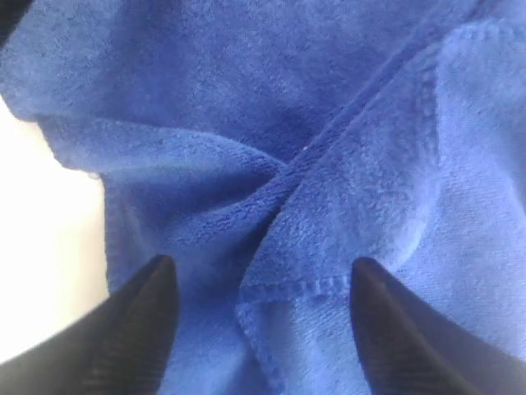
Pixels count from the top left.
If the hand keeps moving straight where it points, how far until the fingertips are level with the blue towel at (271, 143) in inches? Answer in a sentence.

The approach-axis offset between the TCP and the blue towel is 2.3 inches.

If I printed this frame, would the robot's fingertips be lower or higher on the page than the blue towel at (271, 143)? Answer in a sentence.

In the frame, the robot's fingertips appear lower than the blue towel at (271, 143).

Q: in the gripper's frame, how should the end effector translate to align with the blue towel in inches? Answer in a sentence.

Aiming the tool tip at the blue towel without moving forward requires 0.1 inches to the right and 1.2 inches up.

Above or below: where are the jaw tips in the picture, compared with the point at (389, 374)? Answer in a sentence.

In the picture, the jaw tips are above the point at (389, 374).

